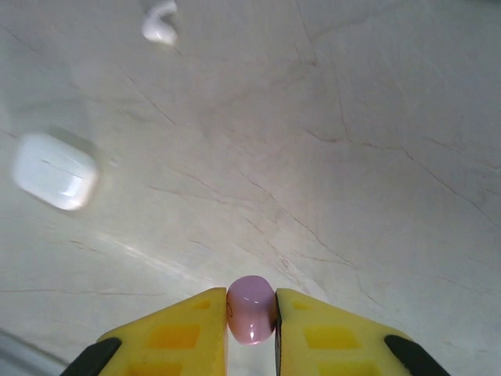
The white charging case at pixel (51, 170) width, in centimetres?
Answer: About 5.6 centimetres.
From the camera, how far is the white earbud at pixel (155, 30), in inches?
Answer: About 8.3 inches.
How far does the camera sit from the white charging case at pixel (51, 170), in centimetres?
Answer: About 21.4 centimetres.
